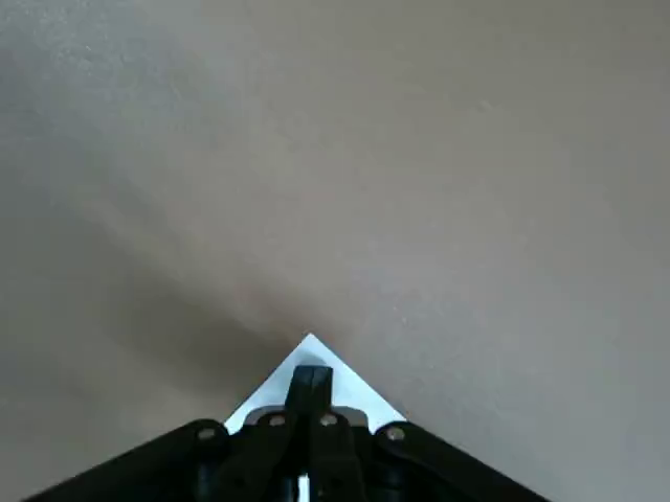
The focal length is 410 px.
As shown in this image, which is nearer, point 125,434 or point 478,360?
point 125,434

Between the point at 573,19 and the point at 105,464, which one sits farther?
the point at 573,19

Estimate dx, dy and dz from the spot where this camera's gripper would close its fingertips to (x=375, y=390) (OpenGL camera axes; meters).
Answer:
(0.024, -0.004, -0.008)

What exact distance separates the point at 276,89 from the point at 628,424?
21.8 cm

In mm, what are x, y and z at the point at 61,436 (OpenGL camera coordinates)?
(-97, -63, -142)

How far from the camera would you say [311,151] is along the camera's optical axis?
0.15 m

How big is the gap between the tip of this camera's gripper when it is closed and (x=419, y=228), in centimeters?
7.4

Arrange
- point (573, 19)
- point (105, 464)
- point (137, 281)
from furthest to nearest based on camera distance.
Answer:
point (573, 19), point (137, 281), point (105, 464)

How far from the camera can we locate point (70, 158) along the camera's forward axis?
5.22 inches

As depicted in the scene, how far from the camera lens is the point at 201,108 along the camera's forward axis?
139 millimetres

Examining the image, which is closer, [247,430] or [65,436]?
[247,430]

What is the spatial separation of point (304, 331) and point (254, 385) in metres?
0.03

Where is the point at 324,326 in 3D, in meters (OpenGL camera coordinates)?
(-0.005, -0.027, -0.157)

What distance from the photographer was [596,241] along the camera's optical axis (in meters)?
0.18

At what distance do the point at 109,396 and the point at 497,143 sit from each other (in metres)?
0.17

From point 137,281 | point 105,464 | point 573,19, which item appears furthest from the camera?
point 573,19

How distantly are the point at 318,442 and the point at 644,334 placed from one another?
174 mm

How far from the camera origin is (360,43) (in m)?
0.15

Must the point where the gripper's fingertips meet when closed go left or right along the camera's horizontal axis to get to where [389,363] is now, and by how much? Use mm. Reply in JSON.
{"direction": "right", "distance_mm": 30}

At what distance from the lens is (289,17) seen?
141mm

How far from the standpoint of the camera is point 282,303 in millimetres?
152

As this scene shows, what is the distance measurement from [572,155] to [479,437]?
0.13m

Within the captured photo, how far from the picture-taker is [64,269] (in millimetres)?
136

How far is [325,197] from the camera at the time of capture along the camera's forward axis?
0.496 ft

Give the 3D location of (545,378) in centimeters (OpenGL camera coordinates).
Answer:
(9.3, -5.4, -18.0)

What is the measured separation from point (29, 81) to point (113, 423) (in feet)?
0.39

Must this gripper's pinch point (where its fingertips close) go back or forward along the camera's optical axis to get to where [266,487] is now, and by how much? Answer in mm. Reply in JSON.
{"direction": "back", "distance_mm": 73}
